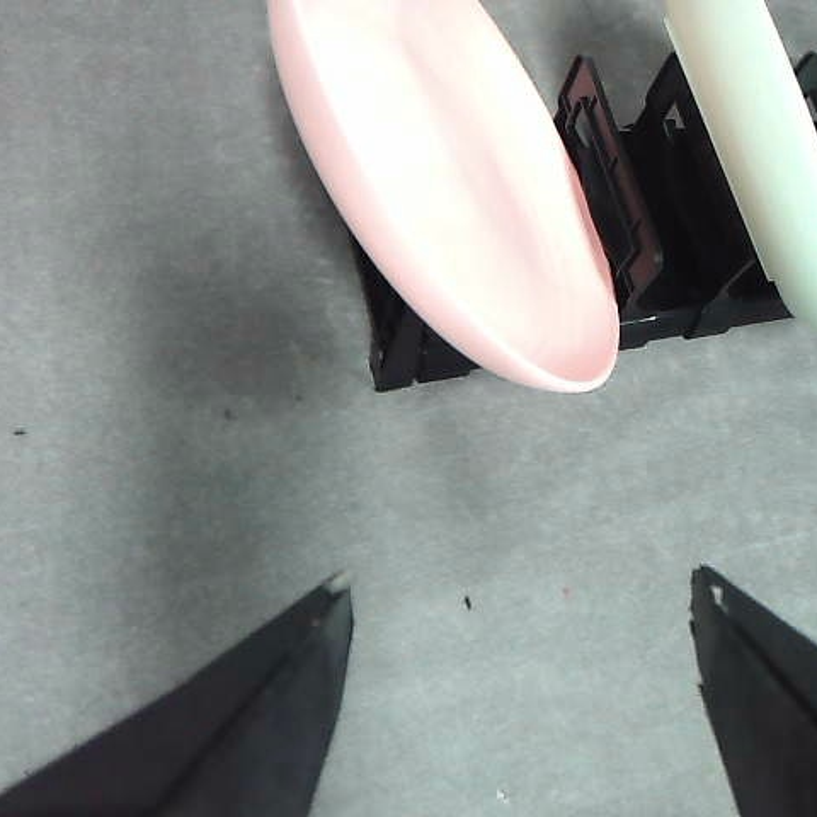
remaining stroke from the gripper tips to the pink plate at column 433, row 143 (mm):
186
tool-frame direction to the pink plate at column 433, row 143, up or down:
up
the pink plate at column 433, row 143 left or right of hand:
left
